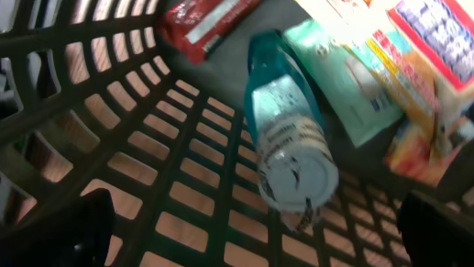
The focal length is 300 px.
Question: Which lateral direction should the pale green wipes pack be displaced in so that it is horizontally centred in the frame, the camera remaining stationary?
Answer: Left

Question: To avoid a collision with the teal translucent bottle, should the gripper sidestep left or right?
Answer: Left

Question: The pale green wipes pack stays where it is. Does the teal translucent bottle need to move up or down in the image to get there?
Answer: Up

Question: is the pale green wipes pack closer to the camera than the teal translucent bottle or farther? one word please
Answer: Farther

